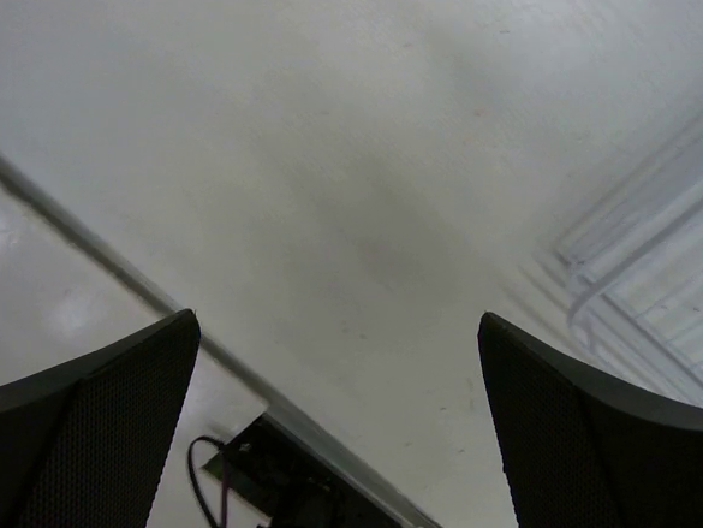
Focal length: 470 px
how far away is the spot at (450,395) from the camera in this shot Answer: Looks like 0.41 meters.
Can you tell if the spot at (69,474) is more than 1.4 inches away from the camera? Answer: Yes.
